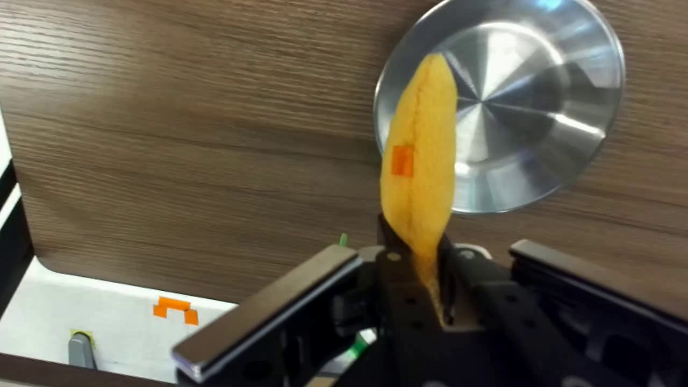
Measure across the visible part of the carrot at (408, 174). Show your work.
Actual span ≈ 2.7 cm
Endpoints: (381, 173), (454, 176)
Apparent span = √((454 − 381)² + (176 − 173)²) = 73 px
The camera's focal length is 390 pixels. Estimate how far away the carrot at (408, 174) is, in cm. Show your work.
Depth = focal length × actual span / apparent span = 390 × 2.7 / 73 = 14.4 cm
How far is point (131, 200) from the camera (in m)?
0.32
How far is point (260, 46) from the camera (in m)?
0.25
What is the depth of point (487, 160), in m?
0.27
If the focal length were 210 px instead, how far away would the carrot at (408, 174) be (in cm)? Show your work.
Depth = focal length × actual span / apparent span = 210 × 2.7 / 73 = 7.8 cm
